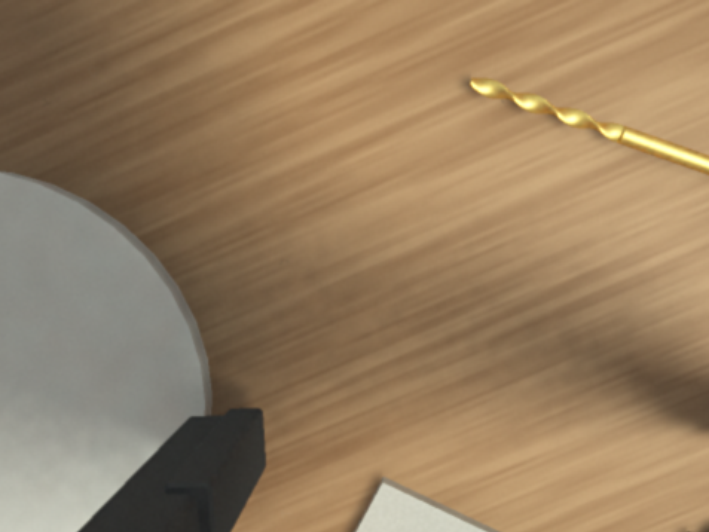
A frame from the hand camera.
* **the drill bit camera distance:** 11 centimetres
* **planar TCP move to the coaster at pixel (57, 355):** left: 9 centimetres / up: 1 centimetre
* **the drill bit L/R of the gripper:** right
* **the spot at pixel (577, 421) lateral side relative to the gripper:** right
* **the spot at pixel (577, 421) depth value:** 12 centimetres
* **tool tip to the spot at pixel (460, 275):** 3 centimetres
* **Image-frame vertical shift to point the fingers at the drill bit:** up
